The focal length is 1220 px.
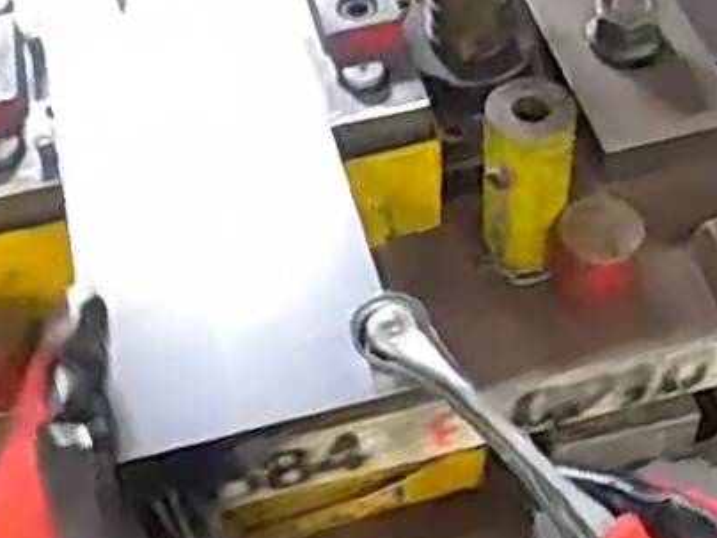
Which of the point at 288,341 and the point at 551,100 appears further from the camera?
the point at 551,100

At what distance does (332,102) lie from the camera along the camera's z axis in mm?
565

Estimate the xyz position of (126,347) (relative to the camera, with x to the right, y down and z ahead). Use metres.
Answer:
(-0.091, 0.031, 0.488)

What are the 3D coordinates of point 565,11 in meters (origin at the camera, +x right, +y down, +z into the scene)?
(0.116, -0.144, 0.678)

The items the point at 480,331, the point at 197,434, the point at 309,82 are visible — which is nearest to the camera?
the point at 197,434

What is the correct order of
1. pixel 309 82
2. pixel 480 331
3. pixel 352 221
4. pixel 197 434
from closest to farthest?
pixel 197 434, pixel 352 221, pixel 309 82, pixel 480 331

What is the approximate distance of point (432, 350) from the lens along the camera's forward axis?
45.9 centimetres

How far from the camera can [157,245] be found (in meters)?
0.521

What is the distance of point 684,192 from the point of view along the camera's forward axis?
2.021ft

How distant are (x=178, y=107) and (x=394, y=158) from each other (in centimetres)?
10.6

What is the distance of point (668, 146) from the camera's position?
62.9 cm

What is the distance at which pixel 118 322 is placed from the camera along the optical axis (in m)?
0.495

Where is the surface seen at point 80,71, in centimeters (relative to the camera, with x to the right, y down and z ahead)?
(-13.3, -9.5, 58.7)

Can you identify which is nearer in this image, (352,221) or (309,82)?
(352,221)

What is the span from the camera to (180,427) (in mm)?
466

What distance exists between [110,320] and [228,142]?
0.110 meters

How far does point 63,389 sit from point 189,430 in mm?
50

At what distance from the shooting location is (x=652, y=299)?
0.599 metres

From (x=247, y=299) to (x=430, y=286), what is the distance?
17.1cm

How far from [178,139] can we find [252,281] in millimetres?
94

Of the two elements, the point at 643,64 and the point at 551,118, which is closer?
the point at 551,118

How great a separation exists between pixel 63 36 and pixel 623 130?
0.286 meters

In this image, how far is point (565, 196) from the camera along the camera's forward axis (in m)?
0.571
